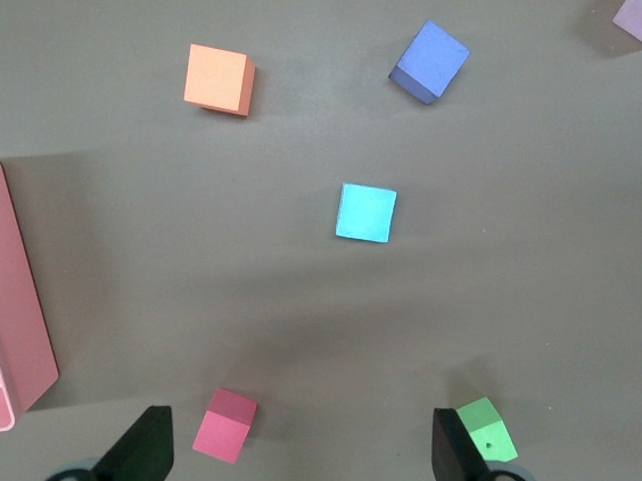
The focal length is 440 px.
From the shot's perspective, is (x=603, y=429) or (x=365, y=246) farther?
(x=603, y=429)

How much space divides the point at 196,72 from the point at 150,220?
0.648 feet

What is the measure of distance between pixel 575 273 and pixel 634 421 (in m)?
0.246

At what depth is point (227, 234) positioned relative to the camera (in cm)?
57.0

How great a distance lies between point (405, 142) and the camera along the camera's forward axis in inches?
21.61

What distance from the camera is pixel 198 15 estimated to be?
0.526m

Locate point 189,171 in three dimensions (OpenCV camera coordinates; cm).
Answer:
(-16.4, -8.7, 55.7)

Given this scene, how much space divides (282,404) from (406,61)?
1.525 feet

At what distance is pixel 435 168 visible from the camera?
55.4 centimetres

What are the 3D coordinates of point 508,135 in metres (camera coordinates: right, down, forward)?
(0.234, -0.131, 0.546)

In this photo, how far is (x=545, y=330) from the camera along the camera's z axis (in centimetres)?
58.9

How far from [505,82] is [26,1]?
0.574 m

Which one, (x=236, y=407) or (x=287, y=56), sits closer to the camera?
(x=287, y=56)

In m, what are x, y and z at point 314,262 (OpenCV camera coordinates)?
(-0.008, 0.028, 0.575)

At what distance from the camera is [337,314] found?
23.11 inches

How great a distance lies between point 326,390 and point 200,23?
0.494m

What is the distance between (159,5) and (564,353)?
26.90 inches

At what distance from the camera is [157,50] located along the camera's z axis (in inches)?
20.99

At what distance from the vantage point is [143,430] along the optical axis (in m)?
0.131

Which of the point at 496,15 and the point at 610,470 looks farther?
the point at 610,470

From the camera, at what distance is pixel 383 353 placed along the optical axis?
1.955 feet
